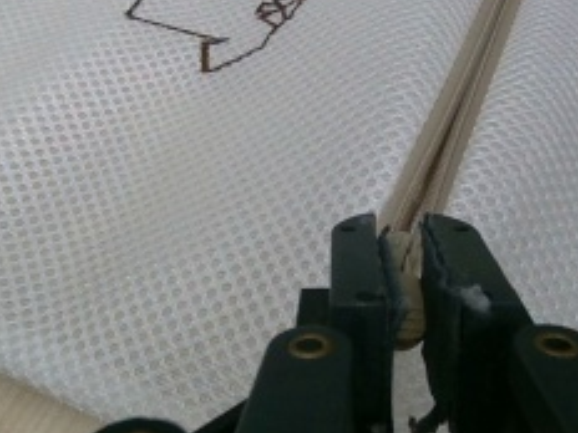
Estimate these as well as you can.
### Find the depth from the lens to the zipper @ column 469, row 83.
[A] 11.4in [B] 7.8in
B

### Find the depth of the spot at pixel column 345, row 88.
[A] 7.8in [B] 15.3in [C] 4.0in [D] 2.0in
A

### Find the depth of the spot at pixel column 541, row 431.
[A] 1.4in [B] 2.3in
B

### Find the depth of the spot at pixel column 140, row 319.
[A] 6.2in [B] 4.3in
A

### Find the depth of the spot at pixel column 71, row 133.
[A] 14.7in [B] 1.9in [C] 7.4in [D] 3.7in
C

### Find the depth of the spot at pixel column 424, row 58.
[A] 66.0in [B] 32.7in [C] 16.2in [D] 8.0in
D

